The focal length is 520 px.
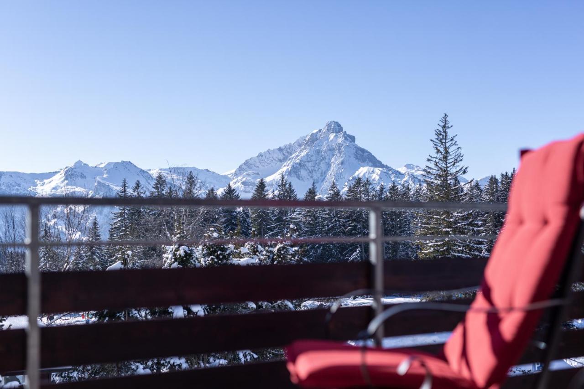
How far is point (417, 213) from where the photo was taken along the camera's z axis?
33.1 metres

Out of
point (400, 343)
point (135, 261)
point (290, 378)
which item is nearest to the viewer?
point (290, 378)

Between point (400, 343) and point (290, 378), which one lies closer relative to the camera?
point (290, 378)

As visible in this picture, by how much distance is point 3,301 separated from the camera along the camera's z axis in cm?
193

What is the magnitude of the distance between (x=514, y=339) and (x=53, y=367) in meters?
1.71

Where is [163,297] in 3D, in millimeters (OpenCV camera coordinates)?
(-534, 427, 2135)

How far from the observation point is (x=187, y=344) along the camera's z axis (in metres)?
2.17

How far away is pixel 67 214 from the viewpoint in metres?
23.1

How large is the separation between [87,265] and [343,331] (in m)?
21.2

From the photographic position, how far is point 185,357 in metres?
10.9

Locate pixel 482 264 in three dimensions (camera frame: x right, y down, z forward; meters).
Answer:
(0.98, 0.36, 2.66)

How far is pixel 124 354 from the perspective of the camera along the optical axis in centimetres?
208

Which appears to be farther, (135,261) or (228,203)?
(135,261)

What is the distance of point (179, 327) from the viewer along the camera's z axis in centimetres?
216

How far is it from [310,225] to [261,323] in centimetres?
3115

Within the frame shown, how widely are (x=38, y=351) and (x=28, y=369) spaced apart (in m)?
0.07

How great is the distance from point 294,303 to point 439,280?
10.6 m

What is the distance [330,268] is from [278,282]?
256 millimetres

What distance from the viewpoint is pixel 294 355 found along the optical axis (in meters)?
1.79

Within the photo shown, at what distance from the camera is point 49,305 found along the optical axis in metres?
1.98

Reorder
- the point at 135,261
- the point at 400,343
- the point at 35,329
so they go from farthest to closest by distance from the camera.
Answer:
the point at 400,343, the point at 135,261, the point at 35,329

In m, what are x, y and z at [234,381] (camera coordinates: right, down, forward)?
(-0.25, 0.81, 2.24)

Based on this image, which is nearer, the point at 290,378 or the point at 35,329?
the point at 35,329
